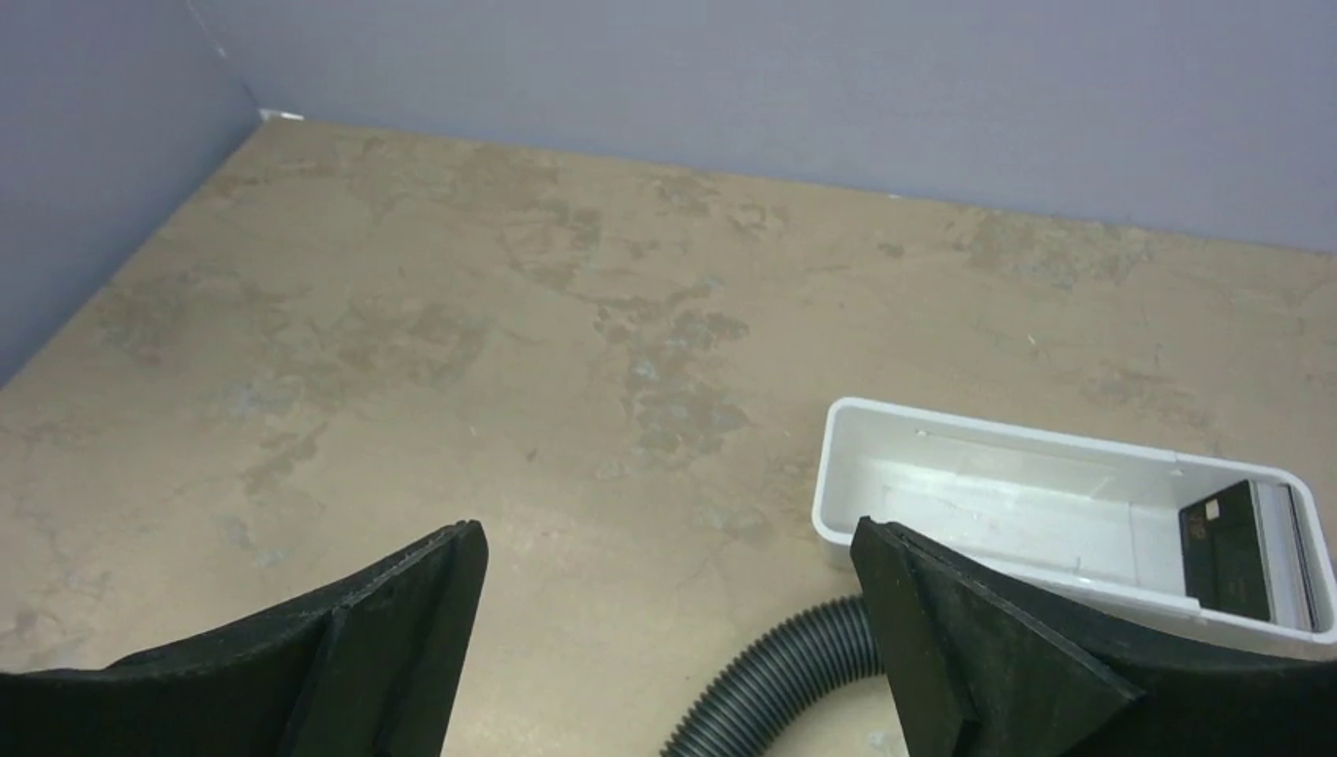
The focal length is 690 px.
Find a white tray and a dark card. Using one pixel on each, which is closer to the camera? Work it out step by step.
White tray: pixel (883, 434), depth ~ 44.8 cm
Dark card: pixel (1238, 544), depth ~ 38.6 cm
Comparison: 38.6 < 44.8
Closer: dark card
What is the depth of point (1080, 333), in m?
0.527
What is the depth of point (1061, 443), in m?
0.414
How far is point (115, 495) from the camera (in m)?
0.506
